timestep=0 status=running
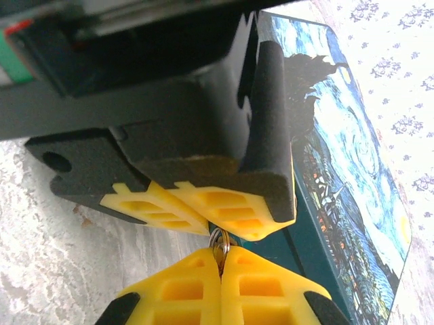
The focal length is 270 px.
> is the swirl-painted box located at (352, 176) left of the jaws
nope
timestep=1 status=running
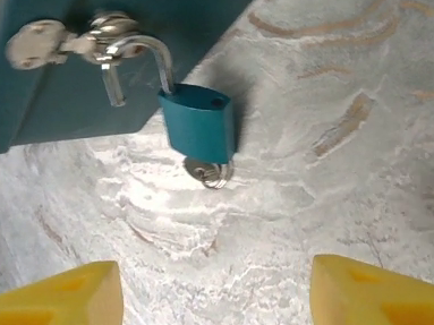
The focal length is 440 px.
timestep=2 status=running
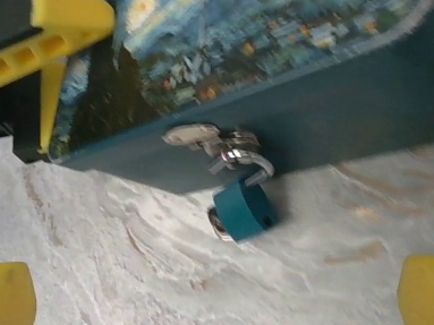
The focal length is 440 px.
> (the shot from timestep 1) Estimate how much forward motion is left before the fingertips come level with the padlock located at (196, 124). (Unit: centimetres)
approx. 5.7 centimetres
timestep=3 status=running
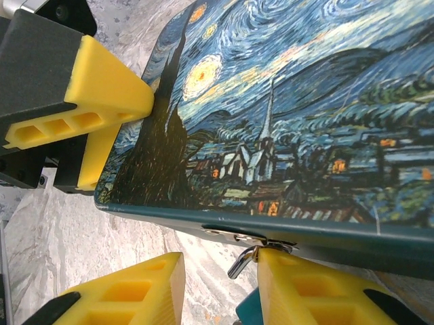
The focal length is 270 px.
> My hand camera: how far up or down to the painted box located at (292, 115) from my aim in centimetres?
up 5.3 centimetres
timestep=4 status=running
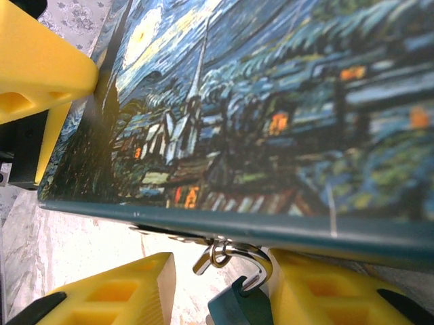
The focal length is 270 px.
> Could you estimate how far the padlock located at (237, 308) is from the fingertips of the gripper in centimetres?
approx. 1.8 centimetres
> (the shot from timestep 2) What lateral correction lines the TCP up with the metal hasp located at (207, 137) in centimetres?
left 0.2 centimetres
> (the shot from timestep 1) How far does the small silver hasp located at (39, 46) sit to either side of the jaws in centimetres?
left 4.7 centimetres
